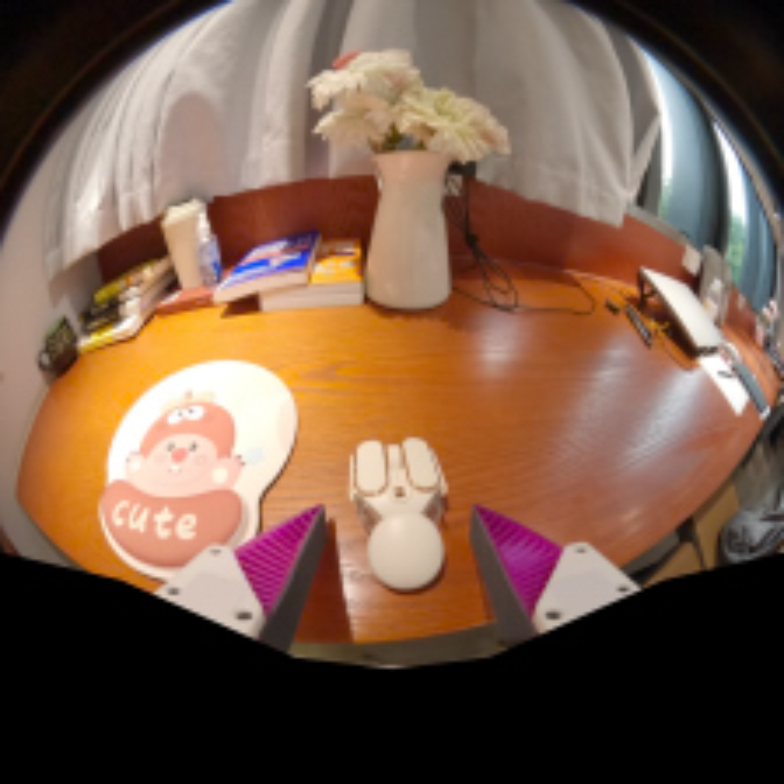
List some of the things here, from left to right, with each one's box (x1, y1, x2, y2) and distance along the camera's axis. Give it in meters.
- cartoon mouse pad: [98, 360, 298, 581]; 0.224 m
- book: [158, 287, 214, 315]; 0.414 m
- beige paper cup: [161, 200, 203, 290]; 0.343 m
- clear plastic bottle: [200, 214, 220, 287]; 0.378 m
- book: [214, 231, 322, 304]; 0.405 m
- book: [259, 238, 364, 312]; 0.416 m
- white vase: [364, 150, 452, 308]; 0.371 m
- black cable: [444, 175, 595, 315]; 0.466 m

